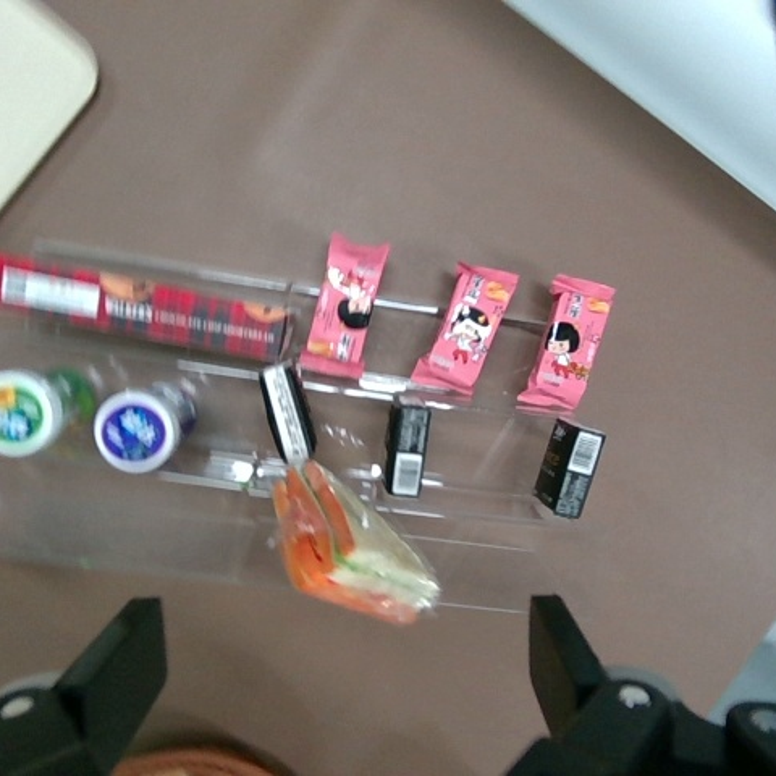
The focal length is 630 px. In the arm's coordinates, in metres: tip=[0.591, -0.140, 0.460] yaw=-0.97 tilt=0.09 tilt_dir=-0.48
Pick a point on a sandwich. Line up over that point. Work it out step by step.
Sandwich: pixel (348, 547)
Going straight down, the gripper lands at: (348, 402)
Error right in the picture ~ -0.003 m
Error up in the picture ~ -0.063 m
Picture right, in the arm's axes = (cos(yaw), sin(yaw)) = (cos(-0.97), sin(-0.97)) = (0.565, -0.825)
Picture up, in the arm's axes = (-sin(yaw), cos(yaw)) = (0.825, 0.565)
Move = error right * picture right + error up * picture up = -0.003 * (0.565, -0.825) + (-0.063) * (0.825, 0.565) = (-0.054, -0.033) m
Goal = tip + move = (0.591, -0.140) + (-0.054, -0.033) = (0.537, -0.173) m
Distance to move = sqrt((-0.054)**2 + (-0.033)**2) = 0.063 m
Lined up to begin with (within 0.02 m)? 0.063 >= 0.02, so no
